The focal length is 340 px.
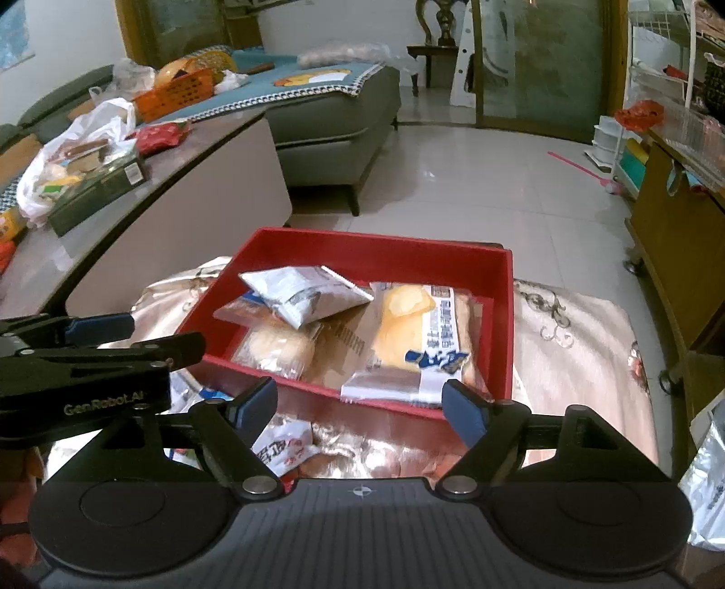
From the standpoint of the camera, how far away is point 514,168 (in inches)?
45.38

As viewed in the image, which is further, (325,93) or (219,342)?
(325,93)

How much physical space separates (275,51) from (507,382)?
11.334 feet

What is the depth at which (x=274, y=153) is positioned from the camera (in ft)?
2.355

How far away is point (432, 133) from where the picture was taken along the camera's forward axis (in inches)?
58.34

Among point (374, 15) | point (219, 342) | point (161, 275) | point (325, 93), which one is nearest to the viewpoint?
point (219, 342)

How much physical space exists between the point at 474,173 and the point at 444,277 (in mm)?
972

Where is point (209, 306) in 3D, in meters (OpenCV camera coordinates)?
(-0.151, 0.001, 0.313)

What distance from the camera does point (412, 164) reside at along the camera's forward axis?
1229 millimetres

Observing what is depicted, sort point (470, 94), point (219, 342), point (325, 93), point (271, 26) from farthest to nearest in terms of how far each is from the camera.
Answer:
point (271, 26) > point (470, 94) > point (325, 93) > point (219, 342)

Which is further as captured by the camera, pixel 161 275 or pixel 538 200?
pixel 538 200

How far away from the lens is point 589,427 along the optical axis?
0.231ft

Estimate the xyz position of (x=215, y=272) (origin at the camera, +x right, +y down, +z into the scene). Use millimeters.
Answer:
(-195, -46, 419)

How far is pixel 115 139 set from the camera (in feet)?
1.744

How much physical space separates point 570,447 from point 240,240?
26.80 inches

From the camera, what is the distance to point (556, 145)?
4.301 ft

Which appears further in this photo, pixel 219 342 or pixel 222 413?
pixel 219 342

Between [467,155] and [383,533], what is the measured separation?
1.447 metres

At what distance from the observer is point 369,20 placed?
81.82 inches

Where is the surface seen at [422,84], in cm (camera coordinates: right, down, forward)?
(50.1, -182.4, 231.8)

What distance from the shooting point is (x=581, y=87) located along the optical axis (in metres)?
1.157

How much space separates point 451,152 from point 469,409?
1418 millimetres

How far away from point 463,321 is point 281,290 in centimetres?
15.3
